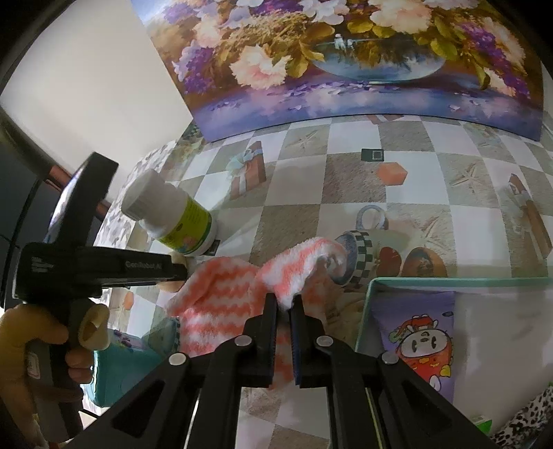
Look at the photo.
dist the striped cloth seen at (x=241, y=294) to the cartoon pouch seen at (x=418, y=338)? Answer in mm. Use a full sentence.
The straight-line distance between the striped cloth seen at (x=241, y=294) and the cartoon pouch seen at (x=418, y=338) is 131 millimetres.
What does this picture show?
A black gripper is over a patterned tabletop with a crumpled pink and white cloth, a white-capped container, a green-rimmed tray holding a purple cartoon item, and a floral picture at the back, while a hand holds a black device at the left.
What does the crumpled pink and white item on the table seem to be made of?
It seems to be made of soft fabric.
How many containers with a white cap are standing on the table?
There is one container with a white cap.
